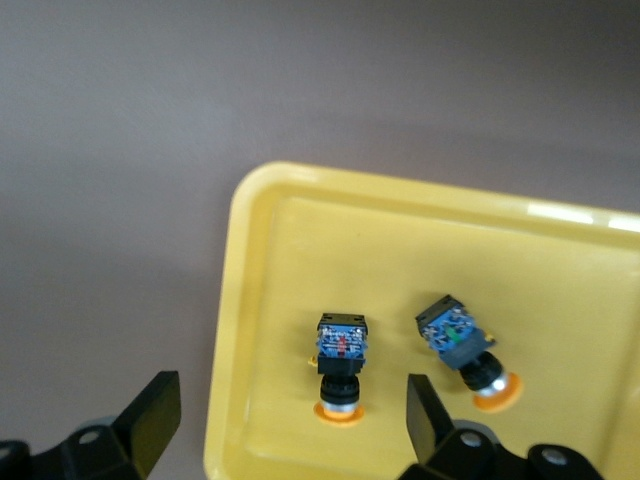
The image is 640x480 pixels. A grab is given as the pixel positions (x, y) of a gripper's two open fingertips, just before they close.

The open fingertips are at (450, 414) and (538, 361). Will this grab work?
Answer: Yes

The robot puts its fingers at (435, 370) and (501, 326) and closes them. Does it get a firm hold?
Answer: Yes

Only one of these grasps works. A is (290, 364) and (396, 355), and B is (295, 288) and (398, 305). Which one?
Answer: A

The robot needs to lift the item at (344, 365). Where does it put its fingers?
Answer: [[307, 363], [377, 366]]

